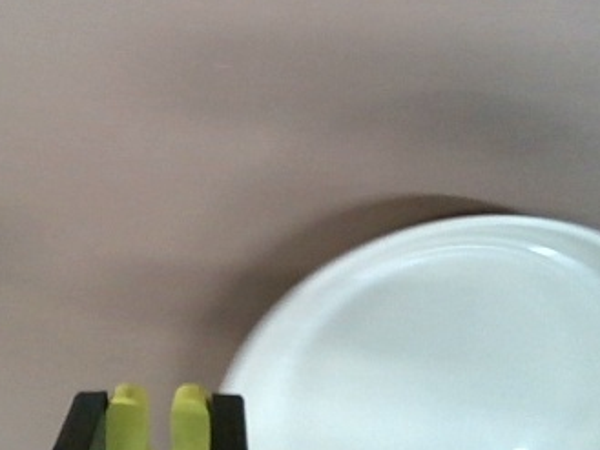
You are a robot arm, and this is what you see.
Which is closest to the camera between the point at (223, 434) and the point at (447, 261)? Answer in a sentence.
Of the point at (223, 434) and the point at (447, 261), the shallower in depth is the point at (223, 434).
What distance separates the beige plate at (496, 398) from the camera in m? Answer in a sentence.
The camera is separated from the beige plate at (496, 398) by 0.314 m.
In terms of distance to the camera, which is greater: the point at (150, 356) or the point at (44, 68)? Answer in a sentence.
Between the point at (150, 356) and the point at (44, 68), the object deeper in the scene is the point at (150, 356).
How far off is the point at (217, 288) from whoever took this picture in m? Answer in a sentence.
From the lens, the point at (217, 288) is about 0.283 m away.
Not the pixel distance, the real one: how far is the beige plate at (496, 398) from the point at (194, 113) in m? Answer in a sentence.
The straight-line distance between the beige plate at (496, 398) and the point at (194, 113) is 0.176 m.
In this picture, how far from the camera is the point at (194, 113) in m? Answer in a sentence.
The camera's distance to the point at (194, 113) comes out to 0.255 m.
